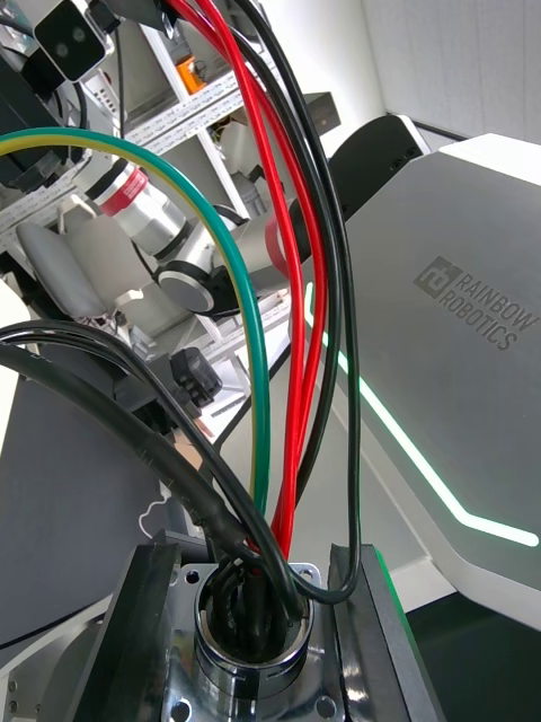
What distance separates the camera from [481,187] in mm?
199

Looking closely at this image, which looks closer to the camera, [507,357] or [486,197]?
[507,357]

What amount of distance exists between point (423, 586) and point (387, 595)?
0.228ft

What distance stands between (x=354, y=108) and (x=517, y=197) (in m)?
3.33

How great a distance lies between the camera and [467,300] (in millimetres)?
175

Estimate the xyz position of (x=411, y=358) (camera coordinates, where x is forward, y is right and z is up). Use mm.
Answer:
(182, 60, 1)

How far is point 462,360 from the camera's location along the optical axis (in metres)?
0.16

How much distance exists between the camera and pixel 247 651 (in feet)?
0.28

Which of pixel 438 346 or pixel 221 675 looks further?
pixel 438 346

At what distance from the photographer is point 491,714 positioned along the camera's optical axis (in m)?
0.14

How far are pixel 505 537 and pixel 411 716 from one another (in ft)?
0.24

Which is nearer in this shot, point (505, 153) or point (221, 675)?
point (221, 675)

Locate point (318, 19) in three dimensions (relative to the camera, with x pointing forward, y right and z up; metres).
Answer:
(2.557, 0.302, 1.990)

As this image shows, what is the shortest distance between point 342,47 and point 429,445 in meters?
3.29

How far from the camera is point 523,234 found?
0.563ft

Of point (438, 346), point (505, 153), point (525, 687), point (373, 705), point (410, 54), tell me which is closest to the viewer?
point (373, 705)

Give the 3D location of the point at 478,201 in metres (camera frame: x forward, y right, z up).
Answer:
(0.197, 0.095, 0.071)

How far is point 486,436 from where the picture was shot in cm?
14.4

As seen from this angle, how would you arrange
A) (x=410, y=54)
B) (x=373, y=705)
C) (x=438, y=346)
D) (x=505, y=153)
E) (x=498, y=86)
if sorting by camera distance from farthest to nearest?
1. (x=410, y=54)
2. (x=498, y=86)
3. (x=505, y=153)
4. (x=438, y=346)
5. (x=373, y=705)

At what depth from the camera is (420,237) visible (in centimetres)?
21.2

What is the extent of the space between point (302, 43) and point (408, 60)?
812mm

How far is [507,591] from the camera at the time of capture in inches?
4.80

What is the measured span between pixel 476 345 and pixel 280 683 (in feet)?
0.42
